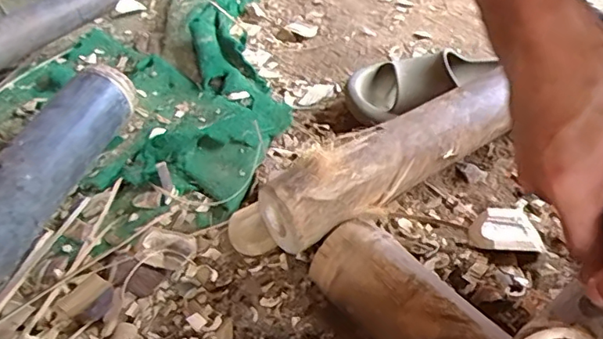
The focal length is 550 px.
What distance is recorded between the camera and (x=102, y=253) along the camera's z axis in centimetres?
46.6

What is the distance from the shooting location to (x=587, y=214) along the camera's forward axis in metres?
0.278

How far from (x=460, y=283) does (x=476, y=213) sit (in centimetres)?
8.7

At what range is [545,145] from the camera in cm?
28.0

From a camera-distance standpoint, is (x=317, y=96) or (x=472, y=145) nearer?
(x=472, y=145)

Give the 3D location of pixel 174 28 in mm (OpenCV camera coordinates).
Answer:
(-180, -199, 773)

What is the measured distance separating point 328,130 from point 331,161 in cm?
14.9

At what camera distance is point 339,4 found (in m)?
0.865

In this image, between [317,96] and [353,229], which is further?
[317,96]

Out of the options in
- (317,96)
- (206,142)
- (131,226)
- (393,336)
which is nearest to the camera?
(393,336)

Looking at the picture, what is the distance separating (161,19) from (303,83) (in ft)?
0.923

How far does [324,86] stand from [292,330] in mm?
350

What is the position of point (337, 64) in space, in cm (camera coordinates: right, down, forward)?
(4.7, -13.7, 72.5)

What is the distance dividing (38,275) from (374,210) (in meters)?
0.290

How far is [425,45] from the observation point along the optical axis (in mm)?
747

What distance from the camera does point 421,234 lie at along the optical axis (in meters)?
0.496

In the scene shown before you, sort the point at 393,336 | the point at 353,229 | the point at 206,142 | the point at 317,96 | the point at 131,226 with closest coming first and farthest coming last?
the point at 393,336
the point at 353,229
the point at 131,226
the point at 206,142
the point at 317,96

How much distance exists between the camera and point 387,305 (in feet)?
1.347

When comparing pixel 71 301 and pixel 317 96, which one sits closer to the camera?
pixel 71 301

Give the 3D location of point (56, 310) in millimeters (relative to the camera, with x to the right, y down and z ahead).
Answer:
(-193, 111, 421)

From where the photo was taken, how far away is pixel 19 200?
0.448 metres

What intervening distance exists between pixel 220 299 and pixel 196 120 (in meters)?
0.241

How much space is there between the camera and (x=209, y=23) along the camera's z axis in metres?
0.755
